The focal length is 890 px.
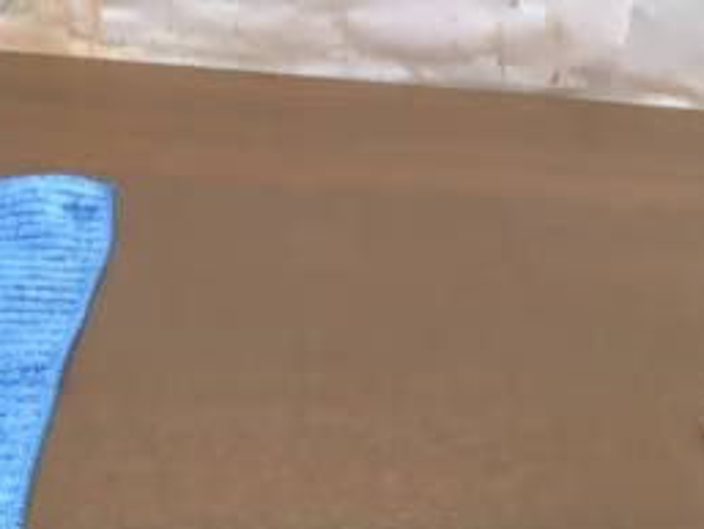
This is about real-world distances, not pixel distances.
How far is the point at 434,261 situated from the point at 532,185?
11.2 centimetres

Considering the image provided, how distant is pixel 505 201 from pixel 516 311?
0.332 ft

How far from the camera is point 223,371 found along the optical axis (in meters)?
0.356

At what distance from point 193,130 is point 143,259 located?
135 mm

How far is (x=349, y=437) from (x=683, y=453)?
0.131 m

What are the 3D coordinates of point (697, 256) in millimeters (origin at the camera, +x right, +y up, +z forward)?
(185, 5, 475)

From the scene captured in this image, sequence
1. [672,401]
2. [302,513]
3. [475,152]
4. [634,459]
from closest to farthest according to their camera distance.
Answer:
[302,513] < [634,459] < [672,401] < [475,152]

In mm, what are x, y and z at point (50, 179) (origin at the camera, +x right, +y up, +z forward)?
(-147, 42, 433)

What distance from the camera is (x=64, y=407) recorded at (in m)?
0.330

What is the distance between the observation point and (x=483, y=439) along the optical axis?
13.55 inches

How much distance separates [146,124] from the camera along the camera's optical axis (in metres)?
0.517

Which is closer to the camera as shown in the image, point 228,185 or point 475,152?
point 228,185

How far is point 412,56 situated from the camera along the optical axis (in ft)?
1.999

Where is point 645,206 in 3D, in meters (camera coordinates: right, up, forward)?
(0.170, 0.034, 0.512)

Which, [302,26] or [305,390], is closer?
[305,390]

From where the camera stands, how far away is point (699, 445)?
14.02 inches

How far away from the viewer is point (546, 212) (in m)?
0.492

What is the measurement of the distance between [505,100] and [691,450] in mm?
321

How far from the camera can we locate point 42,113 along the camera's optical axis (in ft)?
1.687

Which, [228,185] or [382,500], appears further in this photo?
[228,185]

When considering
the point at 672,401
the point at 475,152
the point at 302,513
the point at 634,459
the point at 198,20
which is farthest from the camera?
the point at 198,20

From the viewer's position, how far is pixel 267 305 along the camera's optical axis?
39.3 cm

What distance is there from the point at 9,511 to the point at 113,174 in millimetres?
222
